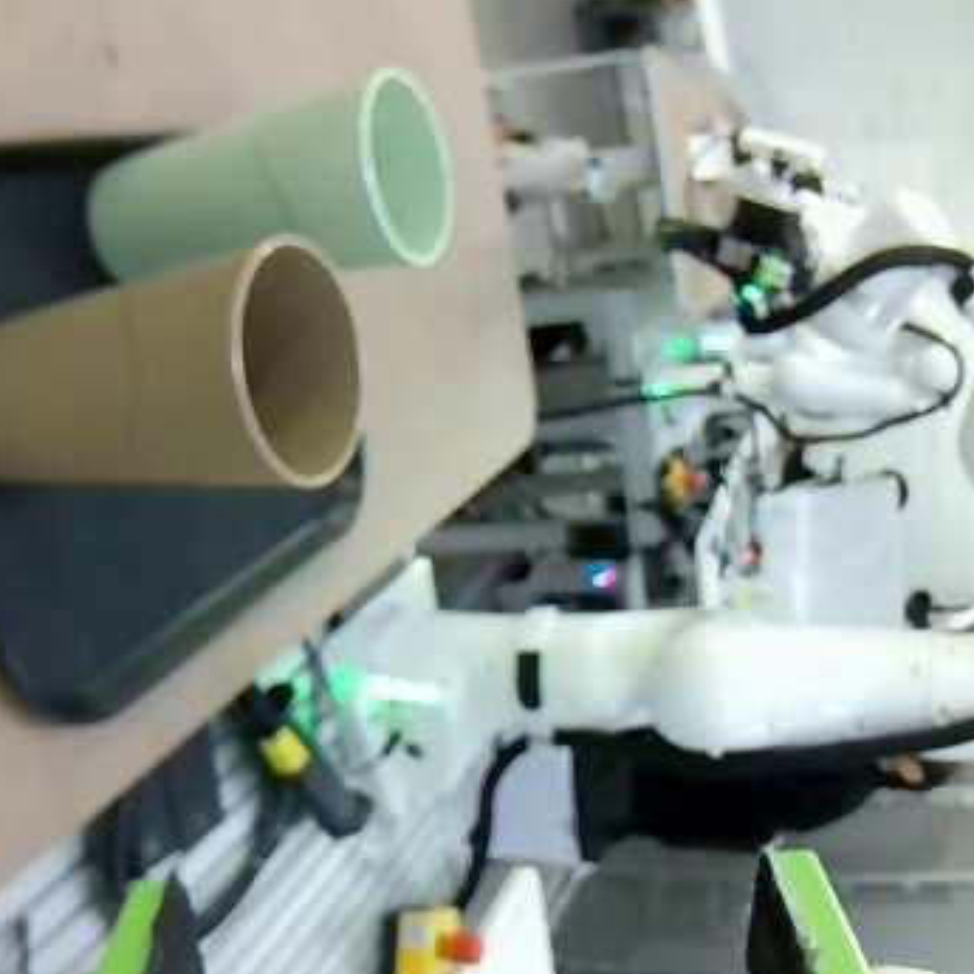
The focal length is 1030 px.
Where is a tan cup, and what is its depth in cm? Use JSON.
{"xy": [204, 376], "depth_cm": 31.5}
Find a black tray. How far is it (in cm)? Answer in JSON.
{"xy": [103, 582], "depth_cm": 48.0}
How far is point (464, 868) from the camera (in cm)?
122.7
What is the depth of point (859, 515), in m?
2.341
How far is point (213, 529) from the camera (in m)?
0.558
